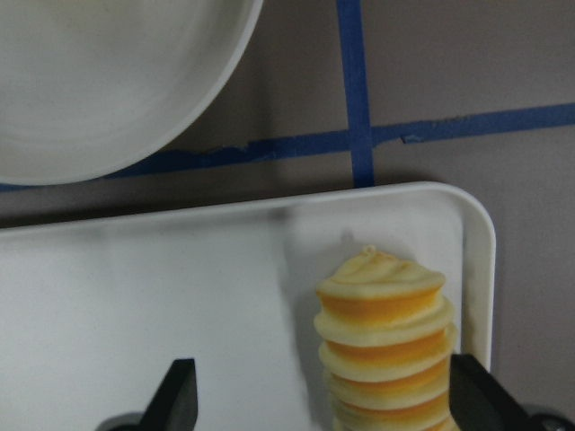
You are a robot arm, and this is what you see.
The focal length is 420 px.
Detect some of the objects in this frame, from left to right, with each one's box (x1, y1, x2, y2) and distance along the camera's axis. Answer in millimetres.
white tray: [0, 182, 495, 431]; 218 mm
white bowl: [0, 0, 262, 185]; 180 mm

